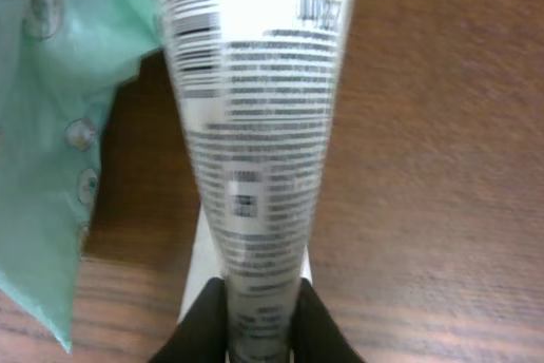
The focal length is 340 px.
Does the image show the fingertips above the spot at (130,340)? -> yes
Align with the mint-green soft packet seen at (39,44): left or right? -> left
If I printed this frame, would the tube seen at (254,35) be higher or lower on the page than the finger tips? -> higher
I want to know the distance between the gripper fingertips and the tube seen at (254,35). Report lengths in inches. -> 3
